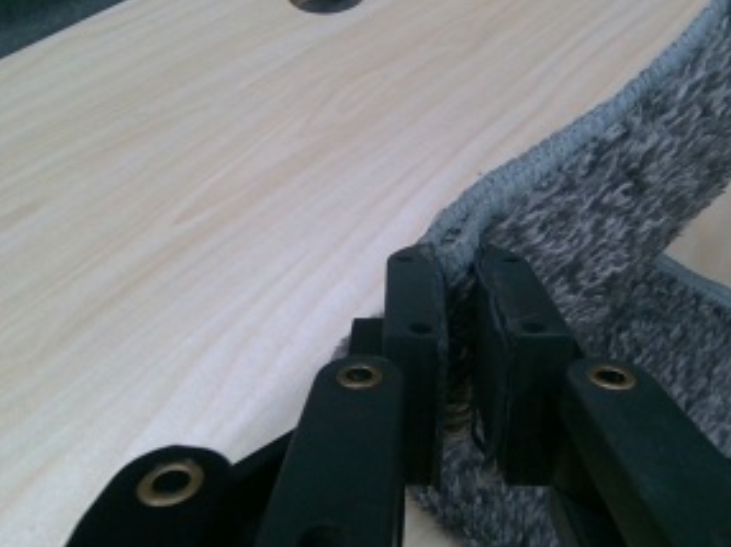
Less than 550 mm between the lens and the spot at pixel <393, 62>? yes
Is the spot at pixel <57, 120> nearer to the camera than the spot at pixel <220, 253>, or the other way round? spot at pixel <220, 253>
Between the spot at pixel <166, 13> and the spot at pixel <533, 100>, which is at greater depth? spot at pixel <166, 13>
